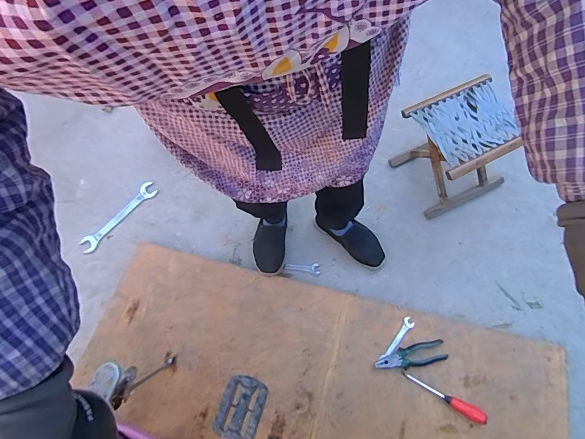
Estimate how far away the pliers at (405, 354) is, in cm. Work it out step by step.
Edges: (376, 368), (447, 354)
True span across the view ≈ 19.4 cm
Apparent span = √((447 - 376)² + (368 - 354)²) = 72 px
Focal length ≈ 370 px
Depth = focal length × true span / apparent span = 370 × 19.4 / 72 = 99.7 cm
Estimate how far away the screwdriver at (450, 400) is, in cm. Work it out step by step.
Edges: (405, 371), (486, 424)
True span across the view ≈ 24.8 cm
Apparent span = √((486 - 405)² + (424 - 371)²) = 97 px
Depth = focal length × true span / apparent span = 370 × 24.8 / 97 = 94.6 cm
